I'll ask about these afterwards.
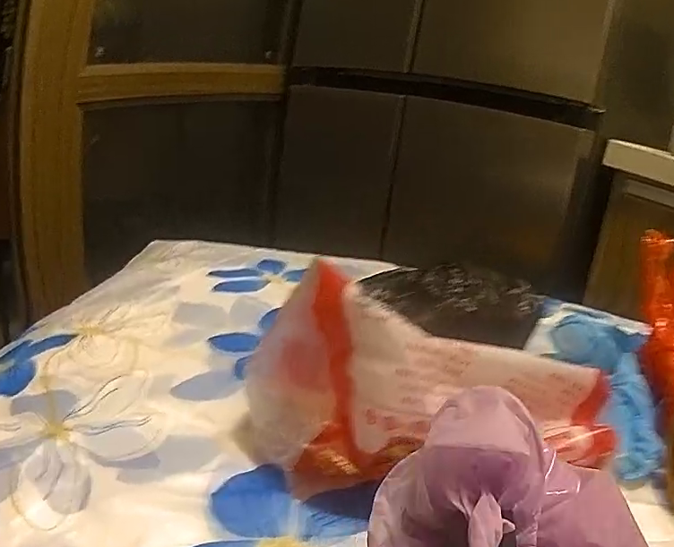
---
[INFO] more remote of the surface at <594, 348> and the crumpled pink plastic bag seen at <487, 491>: the surface at <594, 348>
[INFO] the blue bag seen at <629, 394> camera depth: 0.267 m
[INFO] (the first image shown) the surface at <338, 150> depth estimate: 1.148 m
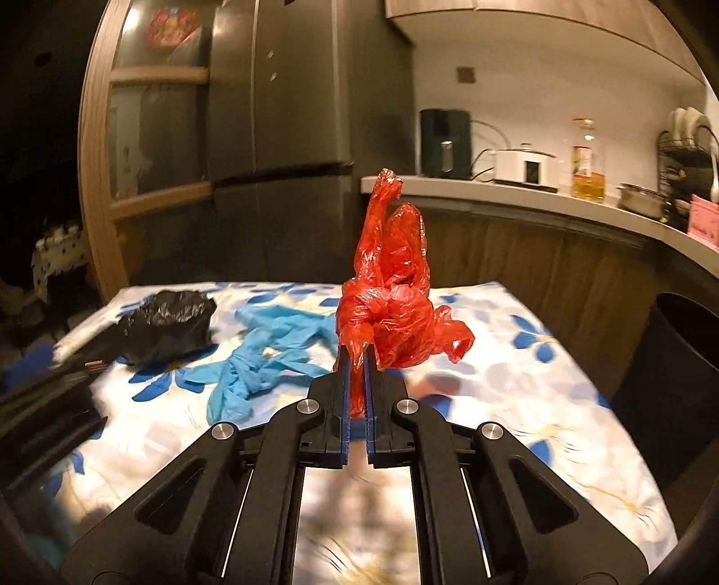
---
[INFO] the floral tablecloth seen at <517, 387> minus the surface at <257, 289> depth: -0.196 m
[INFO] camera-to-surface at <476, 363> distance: 0.247 m
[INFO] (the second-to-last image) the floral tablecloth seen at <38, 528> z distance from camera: 0.180 m
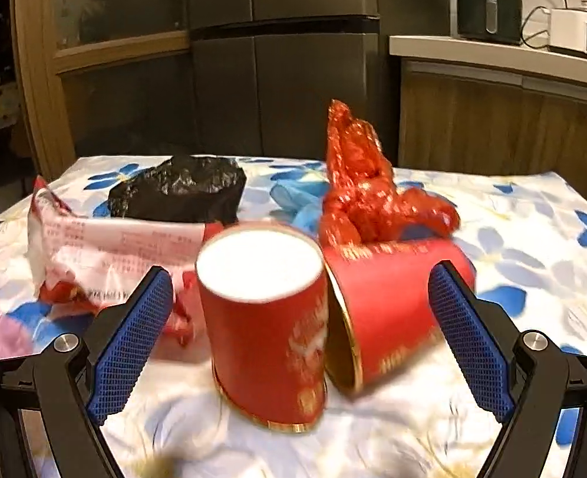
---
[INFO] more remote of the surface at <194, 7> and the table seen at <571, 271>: the surface at <194, 7>
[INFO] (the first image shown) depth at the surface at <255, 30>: 1.255 m
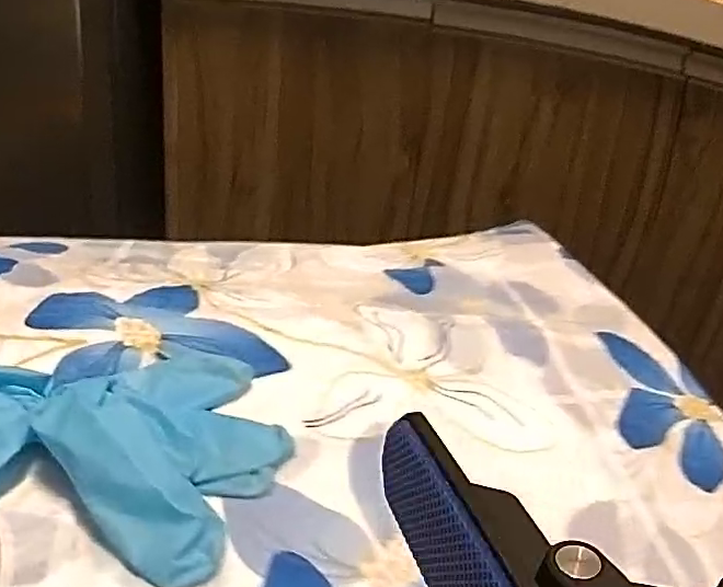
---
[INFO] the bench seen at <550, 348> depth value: 0.303 m
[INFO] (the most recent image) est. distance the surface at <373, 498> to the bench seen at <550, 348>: 0.139 m
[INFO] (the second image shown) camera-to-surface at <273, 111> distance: 0.737 m
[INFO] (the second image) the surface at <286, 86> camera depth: 0.679 m
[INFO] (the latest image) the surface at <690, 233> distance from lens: 0.728 m
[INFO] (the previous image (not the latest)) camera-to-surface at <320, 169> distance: 0.427 m
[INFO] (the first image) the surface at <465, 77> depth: 0.919 m
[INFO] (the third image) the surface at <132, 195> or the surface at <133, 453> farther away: the surface at <132, 195>
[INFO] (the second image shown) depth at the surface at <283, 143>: 0.769 m
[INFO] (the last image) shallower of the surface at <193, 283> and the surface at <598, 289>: the surface at <193, 283>
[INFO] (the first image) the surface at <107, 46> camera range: 0.966 m
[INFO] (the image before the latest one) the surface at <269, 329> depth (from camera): 0.128 m
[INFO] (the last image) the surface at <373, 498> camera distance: 0.199 m
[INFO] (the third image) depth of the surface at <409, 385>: 0.176 m
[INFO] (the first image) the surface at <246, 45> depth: 1.249 m
